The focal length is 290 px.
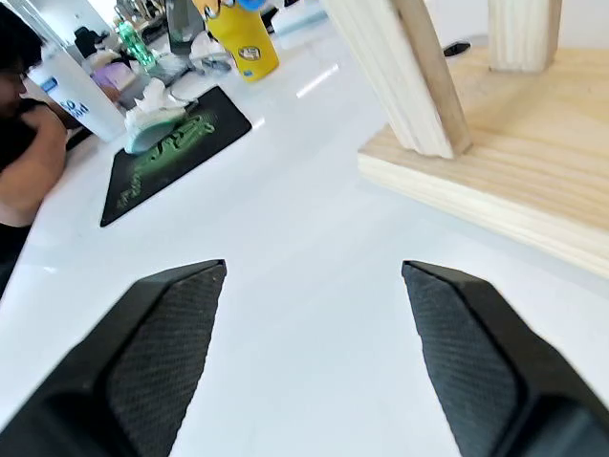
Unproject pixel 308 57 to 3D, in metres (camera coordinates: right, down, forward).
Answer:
(0.006, -0.260, 0.464)

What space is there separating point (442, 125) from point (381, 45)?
5.1 cm

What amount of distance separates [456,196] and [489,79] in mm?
102

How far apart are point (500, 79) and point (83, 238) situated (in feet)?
1.565

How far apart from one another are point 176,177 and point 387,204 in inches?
11.78

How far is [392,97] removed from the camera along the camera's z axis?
17.1cm

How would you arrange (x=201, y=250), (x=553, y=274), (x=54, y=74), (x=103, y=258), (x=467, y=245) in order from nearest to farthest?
(x=553, y=274) < (x=467, y=245) < (x=201, y=250) < (x=103, y=258) < (x=54, y=74)

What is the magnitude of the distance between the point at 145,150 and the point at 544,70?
1.748 feet

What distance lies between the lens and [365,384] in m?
0.135

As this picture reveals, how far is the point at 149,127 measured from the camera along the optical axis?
0.499 metres

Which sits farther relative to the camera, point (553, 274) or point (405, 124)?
point (405, 124)

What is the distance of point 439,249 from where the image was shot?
0.541 feet

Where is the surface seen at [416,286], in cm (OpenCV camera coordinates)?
(3.5, 1.8, 9.0)

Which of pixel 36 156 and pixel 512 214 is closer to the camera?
pixel 512 214

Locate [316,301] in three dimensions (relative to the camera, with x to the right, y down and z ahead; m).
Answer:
(0.008, 0.046, 0.177)

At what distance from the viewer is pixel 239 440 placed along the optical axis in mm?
141

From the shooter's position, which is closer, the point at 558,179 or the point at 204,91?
the point at 558,179

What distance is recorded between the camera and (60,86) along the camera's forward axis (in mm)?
583

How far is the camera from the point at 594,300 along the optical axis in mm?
116

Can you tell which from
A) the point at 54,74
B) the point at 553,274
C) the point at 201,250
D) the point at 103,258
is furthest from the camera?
the point at 54,74

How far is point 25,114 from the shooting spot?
69.3 centimetres

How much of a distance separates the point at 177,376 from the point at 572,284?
0.159 metres

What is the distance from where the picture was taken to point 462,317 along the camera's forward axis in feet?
0.210
